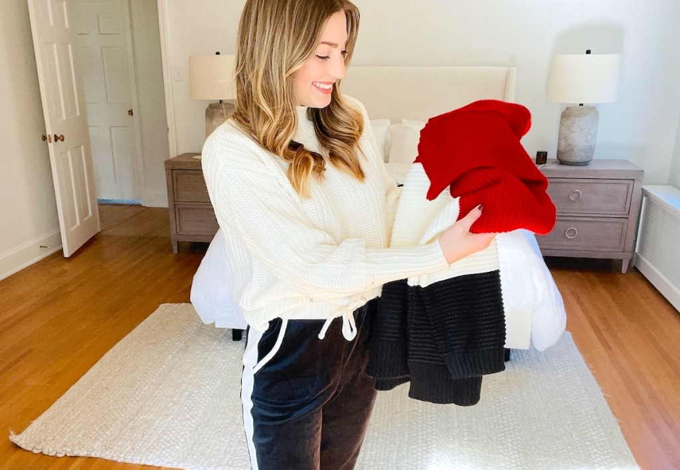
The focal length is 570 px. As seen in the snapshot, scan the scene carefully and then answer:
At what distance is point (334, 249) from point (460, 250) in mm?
225

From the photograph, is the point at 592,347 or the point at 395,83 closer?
the point at 592,347

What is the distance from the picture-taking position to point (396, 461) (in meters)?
2.06

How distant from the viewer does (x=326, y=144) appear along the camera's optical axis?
48.1 inches

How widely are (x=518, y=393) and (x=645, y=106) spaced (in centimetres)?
263

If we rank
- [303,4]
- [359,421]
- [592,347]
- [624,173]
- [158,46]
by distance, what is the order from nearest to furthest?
[303,4] → [359,421] → [592,347] → [624,173] → [158,46]

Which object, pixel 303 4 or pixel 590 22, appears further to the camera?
pixel 590 22

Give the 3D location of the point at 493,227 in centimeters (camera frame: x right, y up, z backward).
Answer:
(26, 1, -95)

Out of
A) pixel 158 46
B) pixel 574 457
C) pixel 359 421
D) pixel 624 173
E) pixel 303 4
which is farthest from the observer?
pixel 158 46

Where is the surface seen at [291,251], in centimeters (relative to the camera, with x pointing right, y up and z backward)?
(-9, -3, -102)

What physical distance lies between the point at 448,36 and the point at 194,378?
9.68 ft

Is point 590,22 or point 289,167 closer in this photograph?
point 289,167

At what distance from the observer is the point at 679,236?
332cm

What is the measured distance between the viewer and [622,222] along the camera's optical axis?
3730mm

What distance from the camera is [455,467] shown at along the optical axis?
2.02m

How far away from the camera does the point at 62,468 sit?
2021 millimetres

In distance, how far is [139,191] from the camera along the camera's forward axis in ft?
18.4

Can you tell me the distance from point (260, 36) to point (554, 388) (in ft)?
6.85

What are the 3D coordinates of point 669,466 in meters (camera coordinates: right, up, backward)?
(1.16, -0.81, -2.01)

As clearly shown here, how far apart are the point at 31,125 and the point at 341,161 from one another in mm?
3639

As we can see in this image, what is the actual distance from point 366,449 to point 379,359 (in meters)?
1.09

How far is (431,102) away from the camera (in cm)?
405

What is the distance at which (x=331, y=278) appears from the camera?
1008 millimetres
